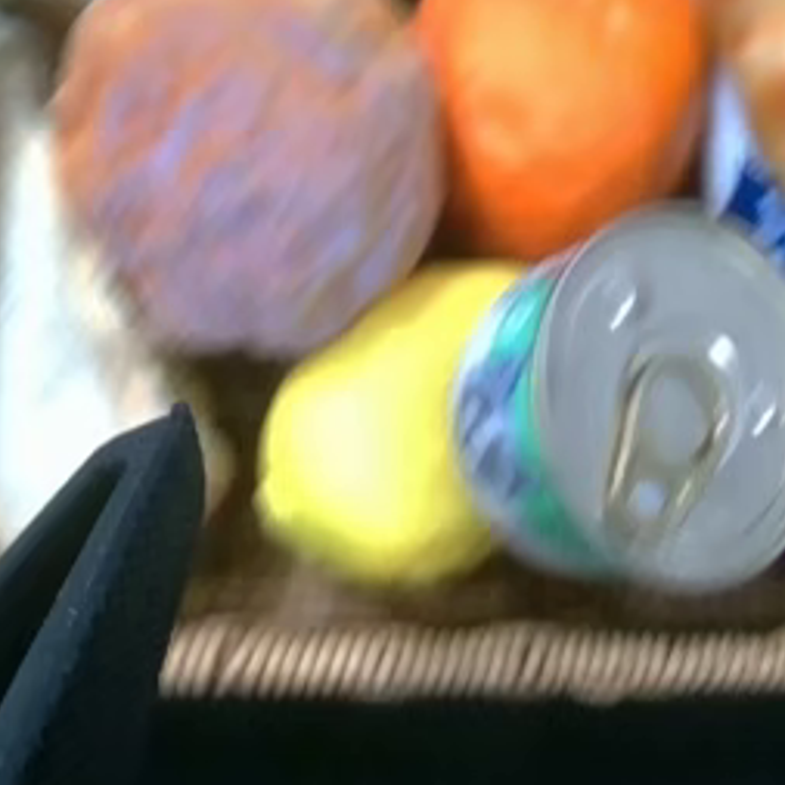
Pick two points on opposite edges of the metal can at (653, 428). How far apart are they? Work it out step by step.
Real size ~ 6.0 cm
Endpoints: (559, 258), (738, 581)
Size in the image = sqrt((738 - 559)**2 + (581 - 258)**2) = 369 px
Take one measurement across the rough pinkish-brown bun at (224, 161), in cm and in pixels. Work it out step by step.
Real size ~ 6.7 cm
Endpoints: (92, 228), (420, 64)
Size in the image = sqrt((420 - 92)**2 + (228 - 64)**2) = 367 px
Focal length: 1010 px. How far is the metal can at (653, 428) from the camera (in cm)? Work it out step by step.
Distance from the camera = focal length * real size / size in the image = 1010 * 6.0 / 369 = 16.4 cm
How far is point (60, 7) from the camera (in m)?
0.238
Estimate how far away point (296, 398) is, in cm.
20.6
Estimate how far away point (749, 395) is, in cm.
16.5
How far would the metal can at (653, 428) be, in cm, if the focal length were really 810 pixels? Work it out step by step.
Distance from the camera = focal length * real size / size in the image = 810 * 6.0 / 369 = 13.2 cm
